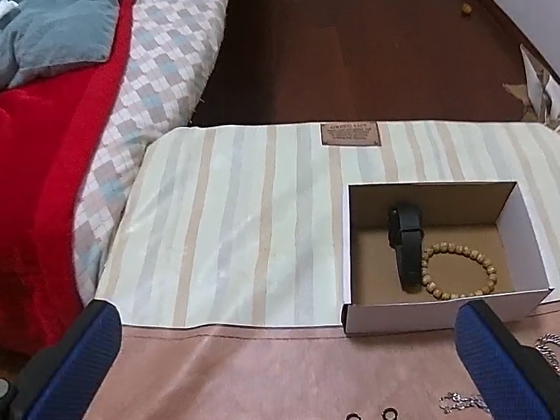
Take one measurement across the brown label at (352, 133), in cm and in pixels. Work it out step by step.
Physical size ~ 7.6 cm
Edges: (320, 133), (379, 133)
Apparent size = 379 - 320 = 59 px
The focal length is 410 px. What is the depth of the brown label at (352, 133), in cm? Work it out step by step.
Depth = focal length * physical size / apparent size = 410 * 7.6 / 59 = 52.8 cm
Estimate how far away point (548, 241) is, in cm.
38.2
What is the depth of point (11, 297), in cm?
45.4
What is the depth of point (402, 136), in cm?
50.2
